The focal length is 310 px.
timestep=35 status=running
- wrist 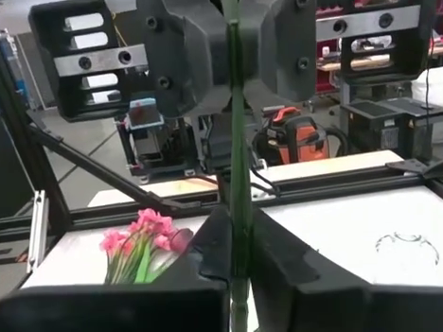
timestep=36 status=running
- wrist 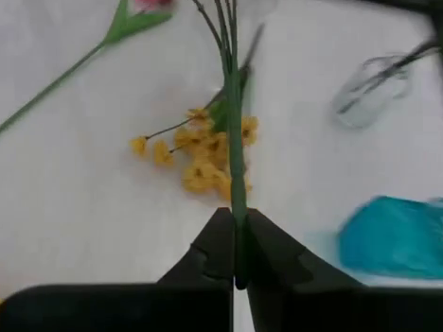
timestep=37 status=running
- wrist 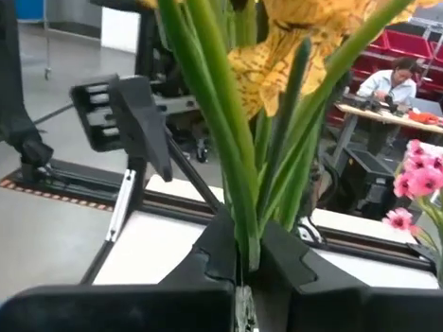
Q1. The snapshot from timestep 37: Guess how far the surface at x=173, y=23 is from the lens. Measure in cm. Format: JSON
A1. {"result_cm": 6.3}

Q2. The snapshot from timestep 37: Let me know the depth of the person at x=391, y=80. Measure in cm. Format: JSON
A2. {"result_cm": 302.0}

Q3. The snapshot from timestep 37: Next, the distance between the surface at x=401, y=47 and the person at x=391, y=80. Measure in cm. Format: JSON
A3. {"result_cm": 112.3}

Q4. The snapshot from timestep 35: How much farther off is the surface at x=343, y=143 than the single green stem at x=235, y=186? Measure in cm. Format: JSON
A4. {"result_cm": 217.0}

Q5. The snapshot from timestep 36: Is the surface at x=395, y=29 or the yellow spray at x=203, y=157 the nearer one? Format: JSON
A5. {"result": "yellow spray at x=203, y=157"}

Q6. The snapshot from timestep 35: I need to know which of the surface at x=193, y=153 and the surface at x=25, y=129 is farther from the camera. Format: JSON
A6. {"result": "surface at x=193, y=153"}

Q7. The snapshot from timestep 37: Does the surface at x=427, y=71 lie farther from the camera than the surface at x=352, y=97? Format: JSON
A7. {"result": true}

